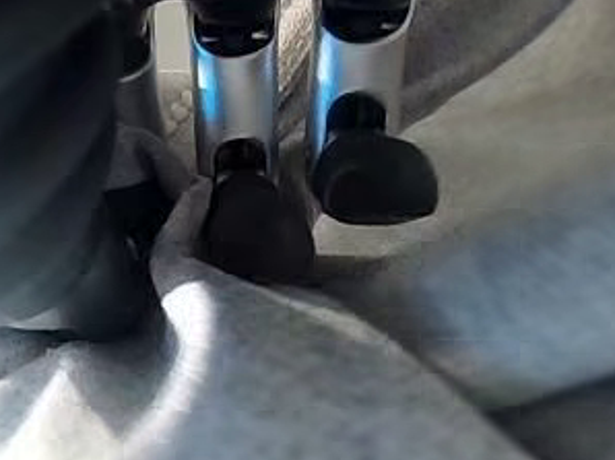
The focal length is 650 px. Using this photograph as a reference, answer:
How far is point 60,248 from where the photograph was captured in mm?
75

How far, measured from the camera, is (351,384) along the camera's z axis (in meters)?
0.09

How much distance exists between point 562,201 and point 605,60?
0.08 meters

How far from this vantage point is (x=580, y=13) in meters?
0.17

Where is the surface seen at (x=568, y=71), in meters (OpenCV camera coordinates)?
(0.057, -0.036, 0.164)

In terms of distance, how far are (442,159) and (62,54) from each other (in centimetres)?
10.0

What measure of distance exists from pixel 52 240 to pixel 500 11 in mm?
156

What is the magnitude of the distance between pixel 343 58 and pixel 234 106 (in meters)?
0.02

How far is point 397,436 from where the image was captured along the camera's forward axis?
83mm

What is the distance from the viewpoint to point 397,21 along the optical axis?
0.11 m

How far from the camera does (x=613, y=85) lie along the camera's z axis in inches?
6.07

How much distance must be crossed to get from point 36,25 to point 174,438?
0.05 m

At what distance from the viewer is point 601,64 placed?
16.1 cm

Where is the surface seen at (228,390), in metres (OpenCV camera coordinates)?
(-0.010, 0.020, 0.082)

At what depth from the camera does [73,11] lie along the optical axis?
0.06m

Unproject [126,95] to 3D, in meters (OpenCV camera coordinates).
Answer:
(-0.034, -0.025, 0.118)

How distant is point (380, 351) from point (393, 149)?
0.119 ft

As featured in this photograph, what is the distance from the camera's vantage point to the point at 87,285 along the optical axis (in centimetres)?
8.6
